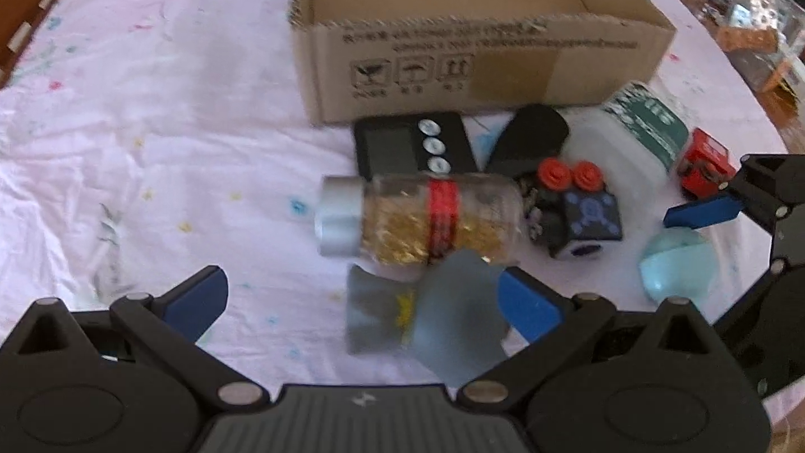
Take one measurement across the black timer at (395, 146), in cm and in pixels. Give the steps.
True span ≈ 6.8 cm
Edge pixels: (354, 150), (468, 140)
Span in the image = √((468 − 354)² + (150 − 140)²) = 114 px
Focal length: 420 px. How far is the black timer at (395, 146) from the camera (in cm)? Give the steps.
Distance from the camera = focal length × true span / span in the image = 420 × 6.8 / 114 = 25.1 cm
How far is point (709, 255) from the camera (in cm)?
18.6
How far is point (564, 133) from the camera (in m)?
0.244
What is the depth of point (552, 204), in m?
0.203
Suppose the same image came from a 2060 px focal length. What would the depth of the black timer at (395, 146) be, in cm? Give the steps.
Distance from the camera = focal length × true span / span in the image = 2060 × 6.8 / 114 = 122.9 cm
